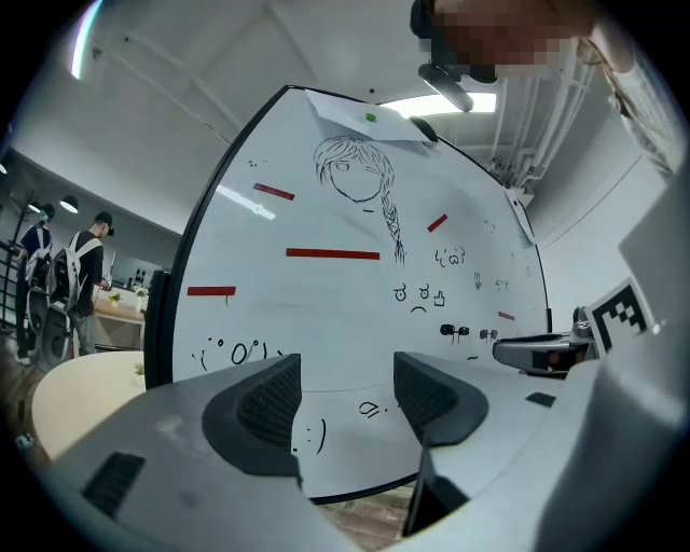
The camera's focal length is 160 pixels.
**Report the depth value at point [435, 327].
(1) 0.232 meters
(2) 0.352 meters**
(1) 0.232 meters

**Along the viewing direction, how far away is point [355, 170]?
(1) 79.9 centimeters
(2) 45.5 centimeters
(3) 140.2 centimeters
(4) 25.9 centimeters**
(4) 25.9 centimeters

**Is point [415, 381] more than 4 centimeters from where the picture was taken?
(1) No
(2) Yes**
(2) Yes

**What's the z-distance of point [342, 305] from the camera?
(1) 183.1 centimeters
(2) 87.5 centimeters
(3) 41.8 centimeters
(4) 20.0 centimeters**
(4) 20.0 centimeters

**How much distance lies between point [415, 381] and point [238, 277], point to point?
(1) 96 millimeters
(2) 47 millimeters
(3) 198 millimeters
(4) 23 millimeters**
(3) 198 millimeters

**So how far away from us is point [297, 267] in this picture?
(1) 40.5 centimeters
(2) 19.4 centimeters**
(2) 19.4 centimeters

